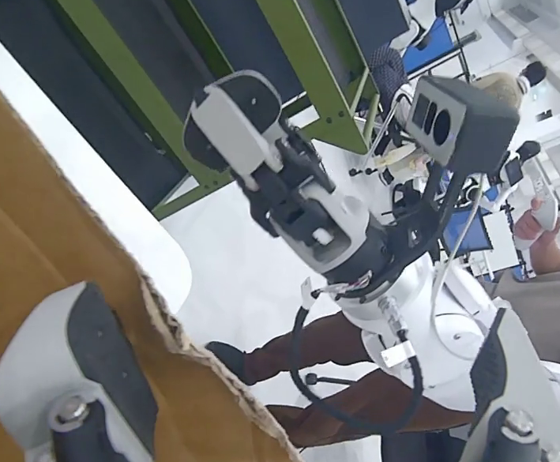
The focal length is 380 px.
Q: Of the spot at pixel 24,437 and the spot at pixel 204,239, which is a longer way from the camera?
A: the spot at pixel 204,239
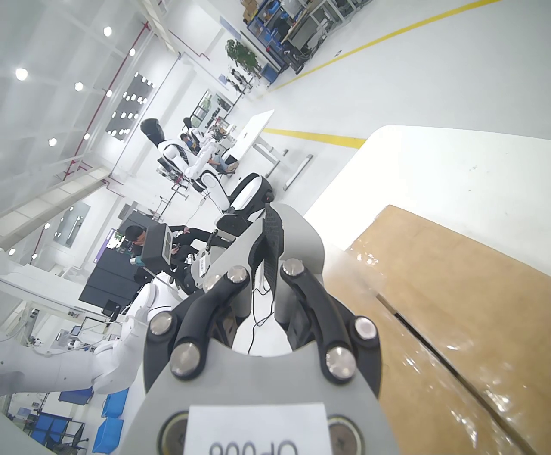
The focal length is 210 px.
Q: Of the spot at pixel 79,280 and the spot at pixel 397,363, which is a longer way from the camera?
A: the spot at pixel 79,280
